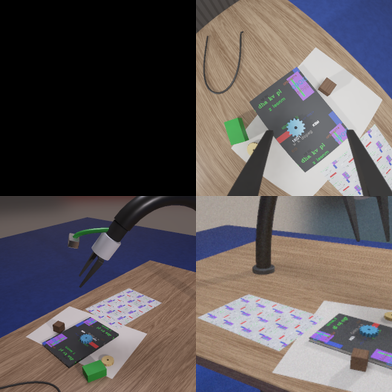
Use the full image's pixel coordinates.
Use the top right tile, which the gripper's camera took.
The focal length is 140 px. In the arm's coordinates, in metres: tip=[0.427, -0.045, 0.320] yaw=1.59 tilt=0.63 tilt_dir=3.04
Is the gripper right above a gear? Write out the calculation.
Gear: at (297, 130)
Where the gripper would land if it went straight down: (302, 123)
Error right in the picture ≈ -0.012 m
Error up in the picture ≈ -0.017 m
Picture right, in the arm's axes = (cos(yaw), sin(yaw)) = (cos(1.59), sin(1.59)) = (-0.019, 1.000)
Picture up, in the arm's axes = (-sin(yaw), cos(yaw)) = (-1.000, -0.019)
Move = error right × picture right + error up × picture up = -0.012 × (-0.019, 1.000) + (-0.017) × (-1.000, -0.019) = (0.017, -0.012) m
Goal = tip + move = (0.427, -0.045) + (0.017, -0.012) = (0.444, -0.057) m
Distance to move = √(0.017² + (-0.012)²) = 0.021 m
Lined up (within 0.02 m)? 0.021 ≥ 0.02, so no
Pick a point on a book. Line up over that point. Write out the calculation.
Book: at (305, 107)
Where the gripper would land if it went straight down: (302, 123)
Error right in the picture ≈ 0.008 m
Error up in the picture ≈ 0.041 m
Picture right, in the arm's axes = (cos(yaw), sin(yaw)) = (cos(1.59), sin(1.59)) = (-0.019, 1.000)
Picture up, in the arm's axes = (-sin(yaw), cos(yaw)) = (-1.000, -0.019)
Move = error right × picture right + error up × picture up = 0.008 × (-0.019, 1.000) + 0.041 × (-1.000, -0.019) = (-0.041, 0.007) m
Goal = tip + move = (0.427, -0.045) + (-0.041, 0.007) = (0.386, -0.038) m
Distance to move = √((-0.041)² + 0.007²) = 0.042 m
Lined up before moving (within 0.02 m)? 0.042 ≥ 0.02, so no
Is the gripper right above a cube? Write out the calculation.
Cube: at (327, 87)
Where the gripper would land if it went straight down: (302, 123)
Error right in the picture ≈ 0.063 m
Error up in the picture ≈ 0.092 m
Picture right, in the arm's axes = (cos(yaw), sin(yaw)) = (cos(1.59), sin(1.59)) = (-0.019, 1.000)
Picture up, in the arm's axes = (-sin(yaw), cos(yaw)) = (-1.000, -0.019)
Move = error right × picture right + error up × picture up = 0.063 × (-0.019, 1.000) + 0.092 × (-1.000, -0.019) = (-0.093, 0.061) m
Goal = tip + move = (0.427, -0.045) + (-0.093, 0.061) = (0.334, 0.016) m
Distance to move = √((-0.093)² + 0.061²) = 0.111 m
Lined up (within 0.02 m)? 0.111 ≥ 0.02, so no
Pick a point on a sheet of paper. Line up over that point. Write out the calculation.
Sheet of paper: at (382, 158)
Where the gripper would land if it went straight down: (302, 123)
Error right in the picture ≈ 0.248 m
Error up in the picture ≈ -0.131 m
Picture right, in the arm's axes = (cos(yaw), sin(yaw)) = (cos(1.59), sin(1.59)) = (-0.019, 1.000)
Picture up, in the arm's axes = (-sin(yaw), cos(yaw)) = (-1.000, -0.019)
Move = error right × picture right + error up × picture up = 0.248 × (-0.019, 1.000) + (-0.131) × (-1.000, -0.019) = (0.126, 0.250) m
Goal = tip + move = (0.427, -0.045) + (0.126, 0.250) = (0.553, 0.205) m
Distance to move = √(0.126² + 0.250²) = 0.280 m
Lined up before moving (within 0.02 m)? 0.280 ≥ 0.02, so no
